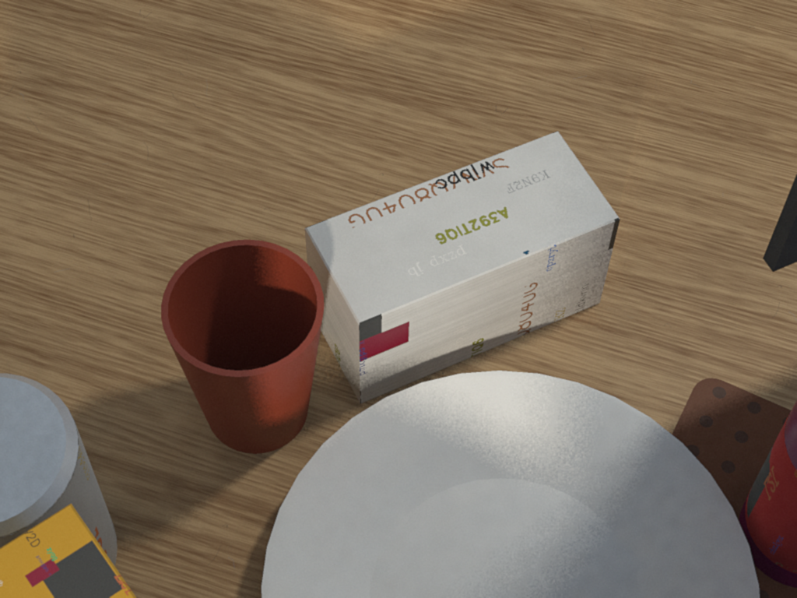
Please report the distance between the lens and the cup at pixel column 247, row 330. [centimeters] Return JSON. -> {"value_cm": 68.3}
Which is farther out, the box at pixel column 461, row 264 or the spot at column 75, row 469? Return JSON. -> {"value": "box at pixel column 461, row 264"}
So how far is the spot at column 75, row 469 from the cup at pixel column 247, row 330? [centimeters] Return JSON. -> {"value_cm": 14.2}
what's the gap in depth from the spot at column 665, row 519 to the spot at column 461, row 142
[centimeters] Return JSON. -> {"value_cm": 13.5}
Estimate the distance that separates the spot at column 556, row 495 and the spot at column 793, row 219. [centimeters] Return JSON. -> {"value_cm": 17.3}
